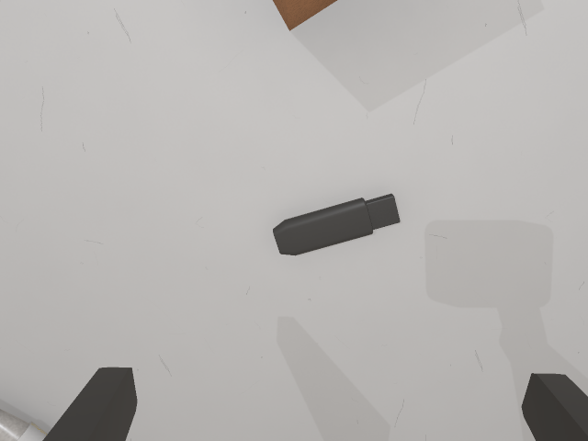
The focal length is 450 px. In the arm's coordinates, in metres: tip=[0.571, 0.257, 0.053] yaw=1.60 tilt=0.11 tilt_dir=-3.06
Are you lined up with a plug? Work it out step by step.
Plug: pixel (334, 224)
Going straight down, the gripper lands at: (314, 244)
Offset right in the image ≈ 0.008 m
Offset up in the image ≈ 0.009 m
Image right, in the arm's axes = (cos(yaw), sin(yaw)) = (cos(1.60), sin(1.60)) = (-0.029, 1.000)
Image up, in the arm's axes = (-sin(yaw), cos(yaw)) = (-1.000, -0.029)
Move = offset right × image right + offset up × image up = 0.008 × (-0.029, 1.000) + 0.009 × (-1.000, -0.029) = (-0.009, 0.008) m
Goal = tip + move = (0.571, 0.257) + (-0.009, 0.008) = (0.562, 0.265) m
Distance to move = √((-0.009)² + 0.008²) = 0.012 m
Lined up (within 0.02 m)? 0.012 < 0.02, so yes
